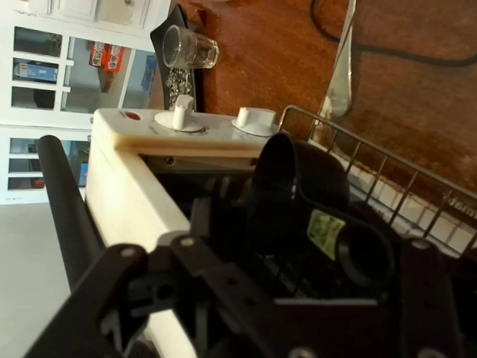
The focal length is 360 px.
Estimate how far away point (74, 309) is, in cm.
9.0
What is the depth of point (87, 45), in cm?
168.1
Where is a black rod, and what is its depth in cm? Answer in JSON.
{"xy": [63, 204], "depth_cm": 27.6}
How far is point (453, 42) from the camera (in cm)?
25.2
